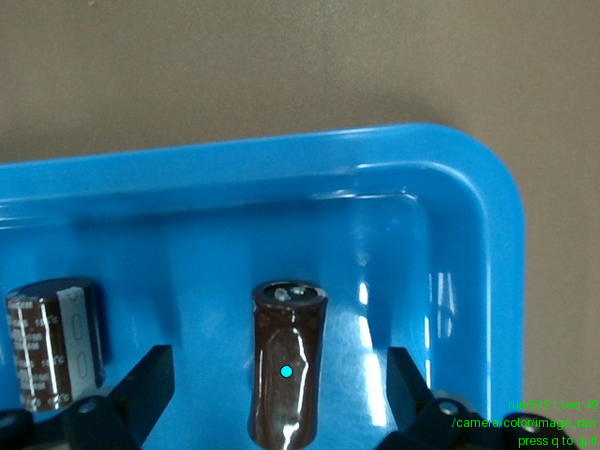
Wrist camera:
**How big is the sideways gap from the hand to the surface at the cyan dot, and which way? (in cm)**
0.4cm right

